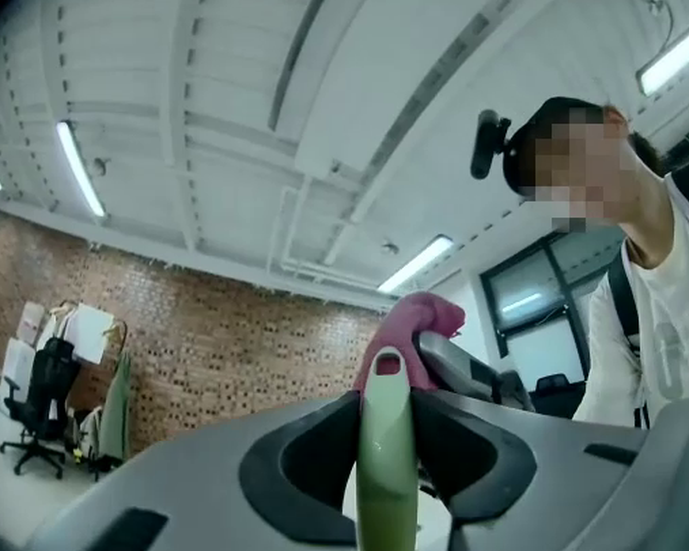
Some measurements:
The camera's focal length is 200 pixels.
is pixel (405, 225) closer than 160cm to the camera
nope

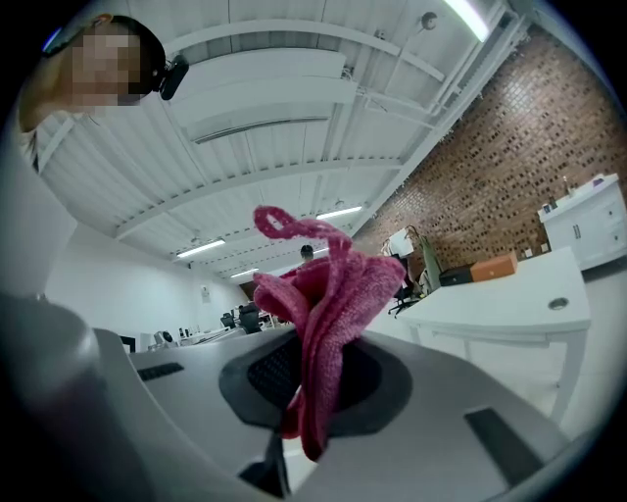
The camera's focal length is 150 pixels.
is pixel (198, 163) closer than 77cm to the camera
nope

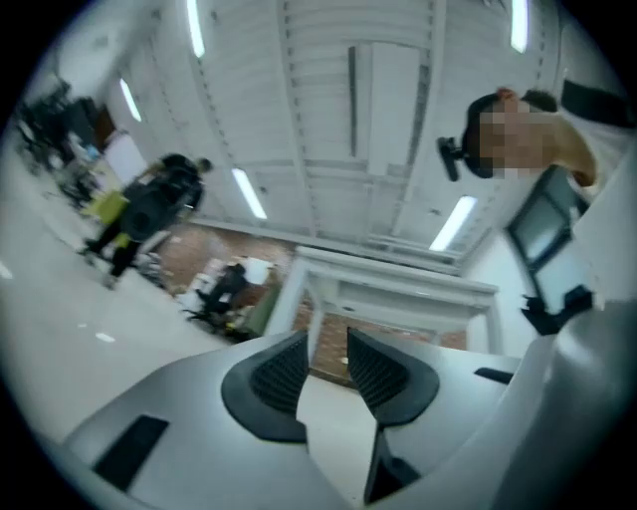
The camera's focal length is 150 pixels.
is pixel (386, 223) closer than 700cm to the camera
yep

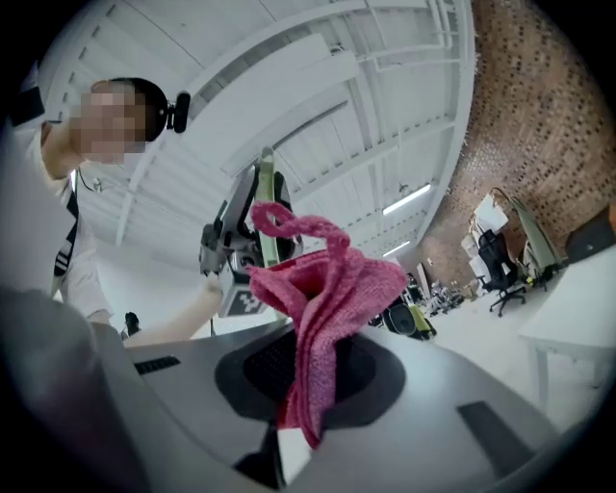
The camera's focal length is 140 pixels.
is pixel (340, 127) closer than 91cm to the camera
nope

